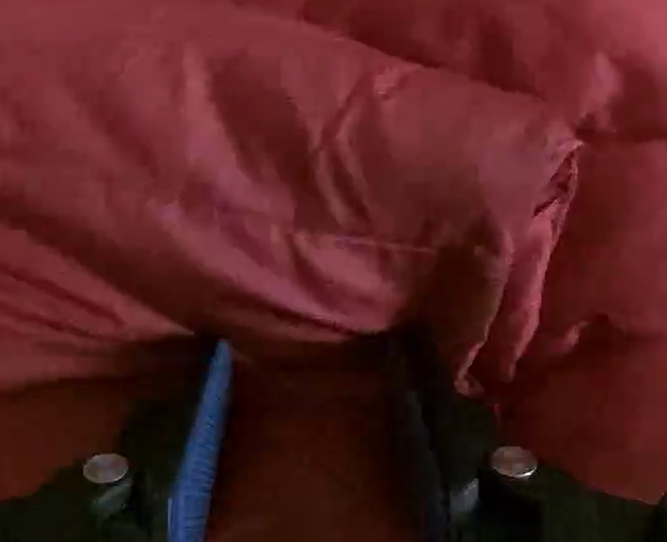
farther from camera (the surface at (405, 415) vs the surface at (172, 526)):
the surface at (405, 415)
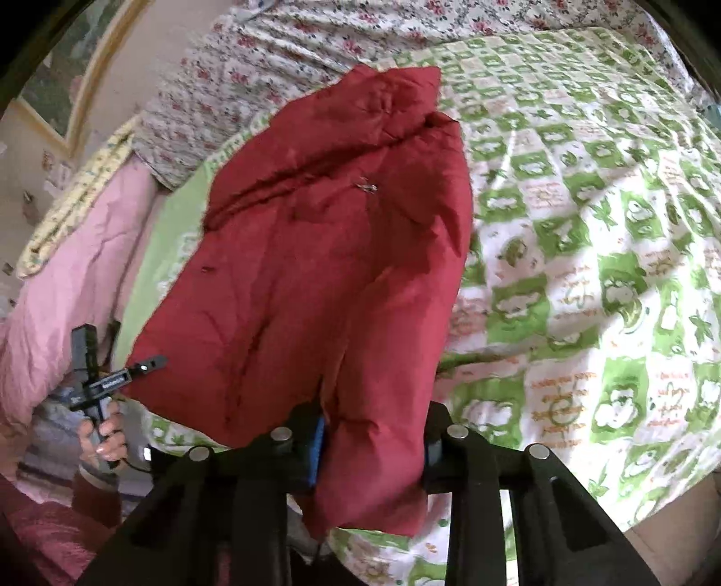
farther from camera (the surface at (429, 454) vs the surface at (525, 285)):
the surface at (525, 285)
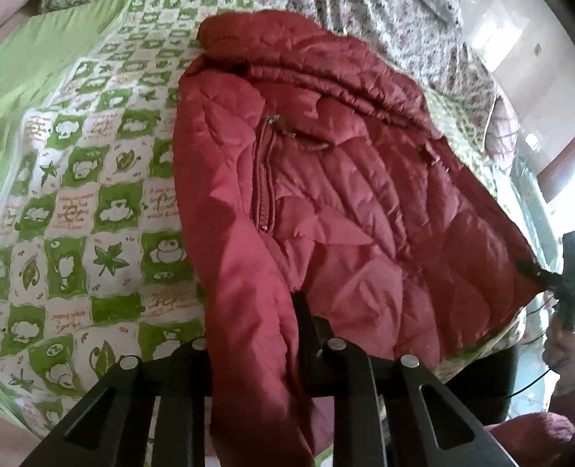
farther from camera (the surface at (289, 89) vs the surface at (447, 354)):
the surface at (289, 89)
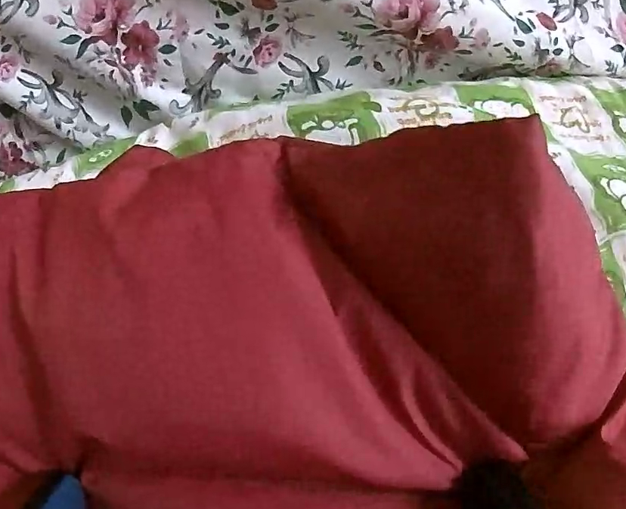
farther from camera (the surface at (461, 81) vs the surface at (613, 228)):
the surface at (461, 81)
